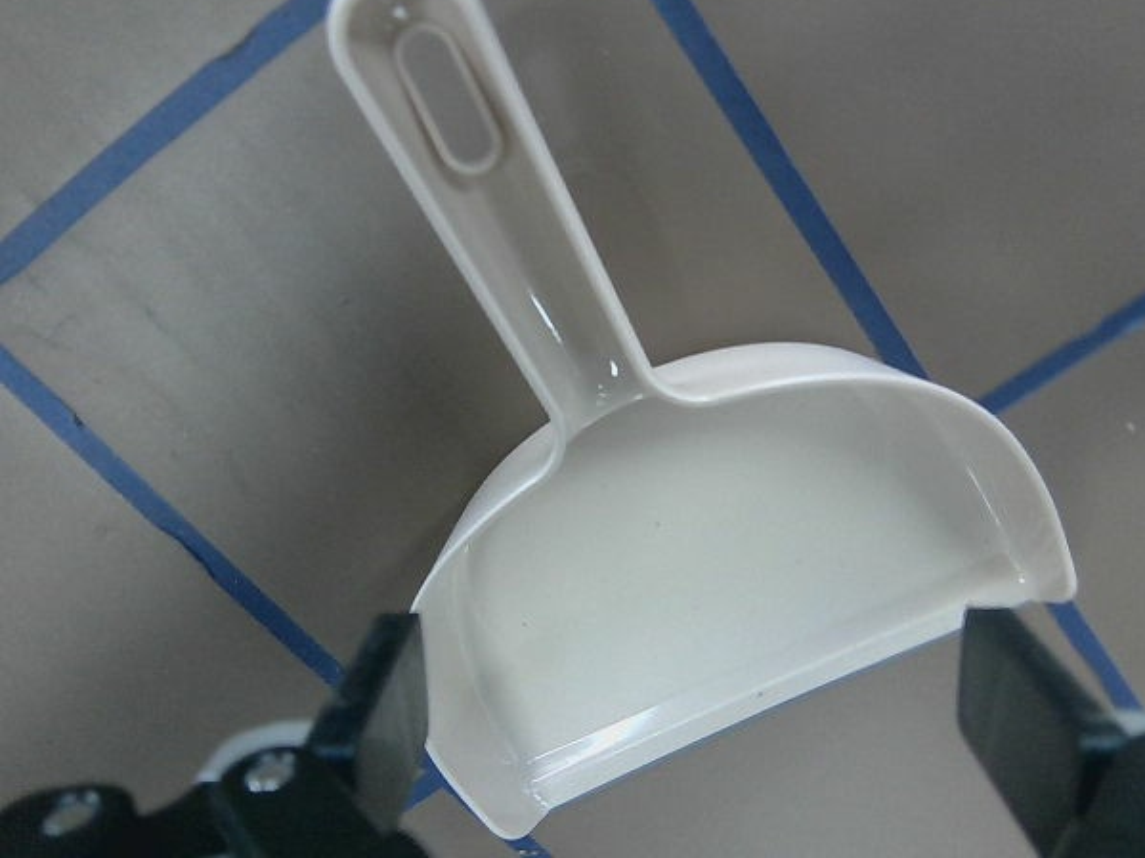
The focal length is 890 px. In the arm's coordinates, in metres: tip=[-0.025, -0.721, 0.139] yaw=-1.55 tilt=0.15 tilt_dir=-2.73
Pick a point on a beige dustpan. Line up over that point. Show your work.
Beige dustpan: at (725, 555)
Going straight down, the gripper lands at: (642, 358)
Offset right in the picture ≈ 0.030 m
Offset up in the picture ≈ -0.077 m
Picture right, in the arm's axes = (cos(yaw), sin(yaw)) = (cos(-1.55), sin(-1.55)) = (0.021, -1.000)
Picture up, in the arm's axes = (-sin(yaw), cos(yaw)) = (1.000, 0.021)
Move = offset right * picture right + offset up * picture up = 0.030 * (0.021, -1.000) + (-0.077) * (1.000, 0.021) = (-0.076, -0.032) m
New position = tip + move = (-0.025, -0.721) + (-0.076, -0.032) = (-0.101, -0.753) m
Length of the move = sqrt((-0.076)^2 + (-0.032)^2) = 0.082 m
Lined up before the move (within 0.02 m)? 0.082 >= 0.02, so no
